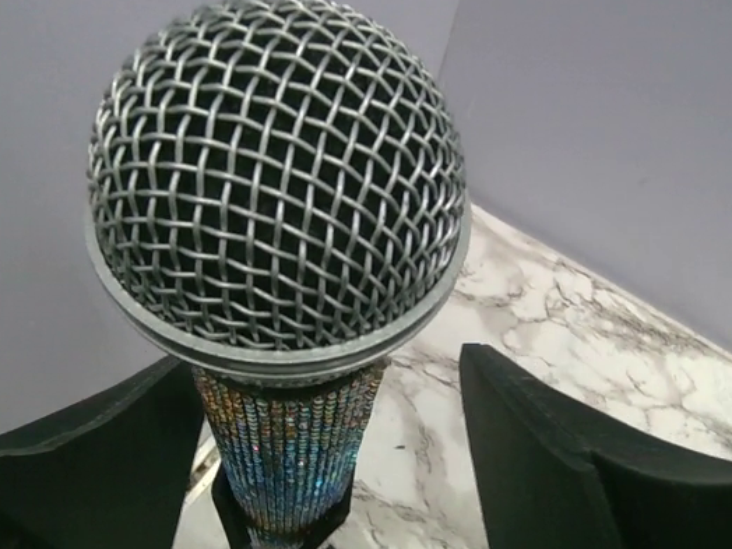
I'd like the distance from the camera to the microphone near (280, 171). 6.7 centimeters
Which is further off, the spot at pixel (118, 168) or the spot at pixel (662, 194)? the spot at pixel (662, 194)
For the spot at pixel (477, 151) and the spot at pixel (104, 134), how much farther from the camera is the first? 50.9 centimeters
At what distance from the camera does the spot at pixel (524, 10) appear? 44.8 centimeters
please estimate depth for the spot at pixel (232, 260) 6.8 centimeters
How far from the camera would you say the spot at pixel (506, 9) is? 45.5 centimeters
how far is the spot at pixel (506, 9) from the microphone near (280, 171) in real life 45.8 centimeters
Estimate, in the real 3D scene, the distance from the spot at pixel (232, 260) to the spot at pixel (477, 151). 54.3 centimeters
